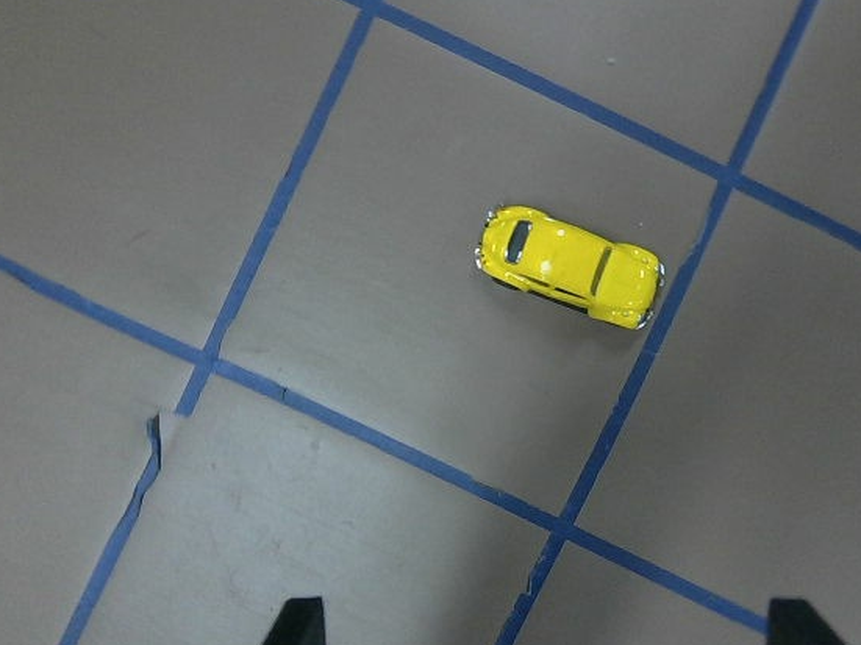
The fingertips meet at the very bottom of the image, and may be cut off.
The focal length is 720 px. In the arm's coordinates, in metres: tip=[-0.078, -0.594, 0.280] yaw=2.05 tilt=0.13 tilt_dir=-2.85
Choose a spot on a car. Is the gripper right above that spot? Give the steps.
Car: at (536, 253)
Spot straight below the gripper: (497, 458)
Gap right in the image ≈ 0.024 m
Gap up in the image ≈ 0.119 m
Image right, in the arm's axes = (cos(yaw), sin(yaw)) = (cos(2.05), sin(2.05)) = (-0.461, 0.887)
Image up, in the arm's axes = (-sin(yaw), cos(yaw)) = (-0.887, -0.461)
Move = gap right · image right + gap up · image up = 0.024 · (-0.461, 0.887) + 0.119 · (-0.887, -0.461) = (-0.117, -0.034) m
New position = tip + move = (-0.078, -0.594) + (-0.117, -0.034) = (-0.195, -0.628) m
Length of the move = √((-0.117)² + (-0.034)²) = 0.122 m
Lined up (within 0.02 m)? 0.122 ≥ 0.02, so no
